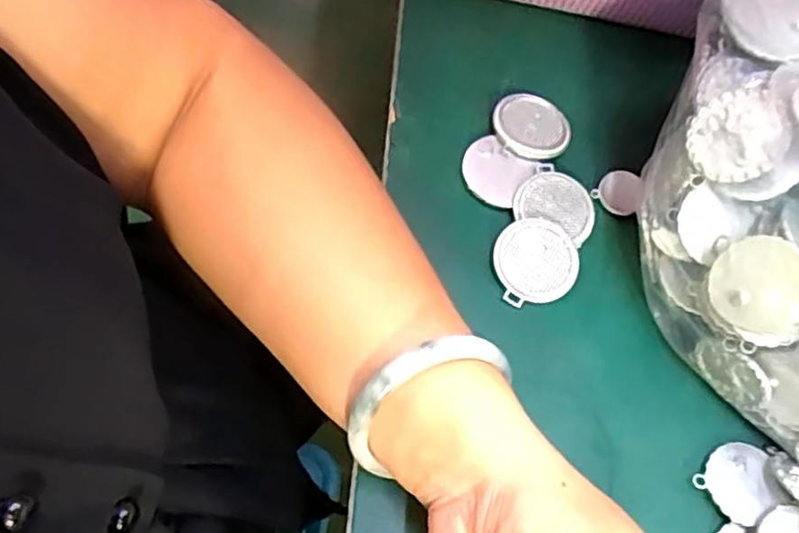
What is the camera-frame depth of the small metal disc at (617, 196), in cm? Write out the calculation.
Opposite edges: (591, 193), (642, 193)
True size across the view ≈ 2.6 cm
Size in the image = 642 - 591 = 51 px
Focal length ≈ 680 px
Distance = focal length × true size / size in the image = 680 × 2.6 / 51 = 34.7 cm
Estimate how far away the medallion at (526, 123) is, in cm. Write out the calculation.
Opposite edges: (492, 127), (570, 127)
True size across the view ≈ 4.0 cm
Size in the image = 570 - 492 = 78 px
Distance = focal length × true size / size in the image = 680 × 4.0 / 78 = 34.9 cm
